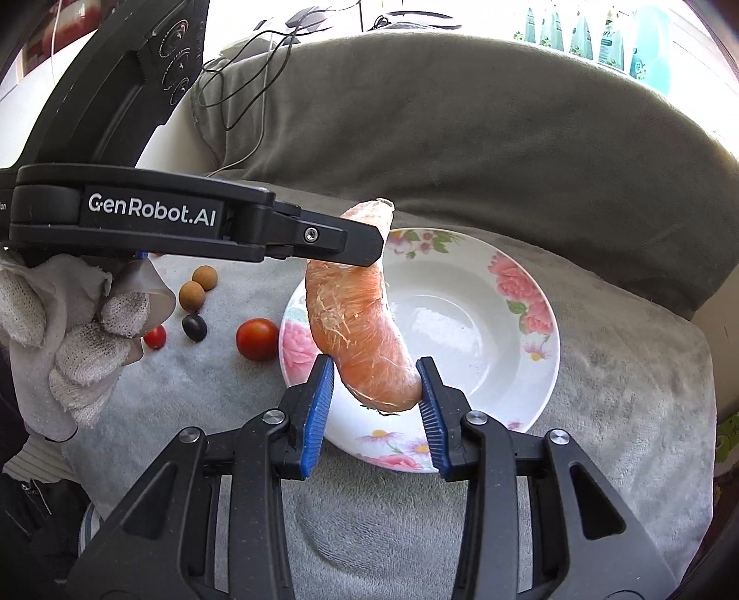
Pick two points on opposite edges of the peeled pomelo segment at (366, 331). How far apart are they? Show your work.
Physical size ≈ 3.3 cm
Opposite edges: (318, 348), (394, 323)
Apparent size = √((394 - 318)² + (348 - 323)²) = 80 px
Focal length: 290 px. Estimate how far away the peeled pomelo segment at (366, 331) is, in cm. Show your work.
Depth = focal length × physical size / apparent size = 290 × 3.3 / 80 = 12.0 cm
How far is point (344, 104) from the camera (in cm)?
26.0
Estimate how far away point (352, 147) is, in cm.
29.9
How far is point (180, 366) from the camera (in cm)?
18.9
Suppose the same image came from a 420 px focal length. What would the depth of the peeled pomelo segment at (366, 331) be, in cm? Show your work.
Depth = focal length × physical size / apparent size = 420 × 3.3 / 80 = 17.3 cm
